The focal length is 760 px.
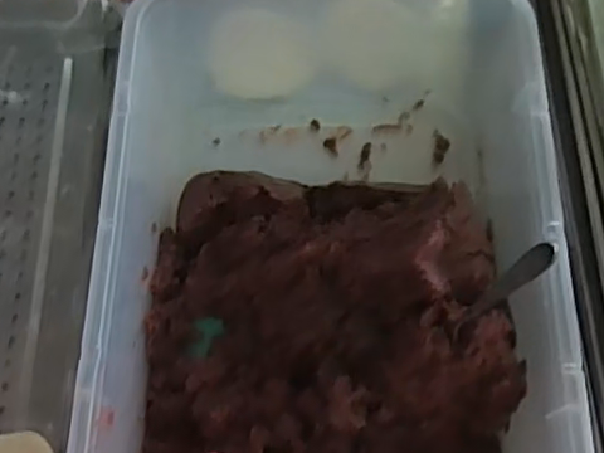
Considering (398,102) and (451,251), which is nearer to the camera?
(451,251)

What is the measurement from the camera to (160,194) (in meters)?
0.582

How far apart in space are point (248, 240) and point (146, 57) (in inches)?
5.75

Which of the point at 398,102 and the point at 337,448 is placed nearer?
the point at 337,448

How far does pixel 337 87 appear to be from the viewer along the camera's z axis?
0.641 m

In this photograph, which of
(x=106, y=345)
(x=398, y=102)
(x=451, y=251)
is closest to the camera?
(x=106, y=345)

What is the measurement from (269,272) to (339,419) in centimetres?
10.8

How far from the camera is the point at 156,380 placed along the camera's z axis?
1.686 feet

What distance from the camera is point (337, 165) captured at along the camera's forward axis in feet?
2.021

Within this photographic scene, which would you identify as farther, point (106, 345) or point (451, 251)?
point (451, 251)

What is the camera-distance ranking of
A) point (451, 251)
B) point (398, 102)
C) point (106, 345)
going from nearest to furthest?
point (106, 345)
point (451, 251)
point (398, 102)

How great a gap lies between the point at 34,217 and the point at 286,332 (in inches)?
9.16

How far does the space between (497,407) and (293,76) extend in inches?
12.66

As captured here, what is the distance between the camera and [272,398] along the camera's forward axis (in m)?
0.509

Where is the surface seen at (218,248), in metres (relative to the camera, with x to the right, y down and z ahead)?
(-0.061, 0.016, 0.544)

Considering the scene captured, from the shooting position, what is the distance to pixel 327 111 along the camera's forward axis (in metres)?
0.639

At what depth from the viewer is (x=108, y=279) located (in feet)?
1.449

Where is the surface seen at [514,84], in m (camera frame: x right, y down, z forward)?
(0.140, -0.093, 0.521)

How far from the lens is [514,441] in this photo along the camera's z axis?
48.1 cm

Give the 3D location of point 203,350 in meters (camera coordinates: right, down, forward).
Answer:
(-0.072, 0.089, 0.538)

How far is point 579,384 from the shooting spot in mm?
413

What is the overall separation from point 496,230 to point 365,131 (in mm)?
144

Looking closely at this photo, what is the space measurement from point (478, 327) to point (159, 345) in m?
0.215
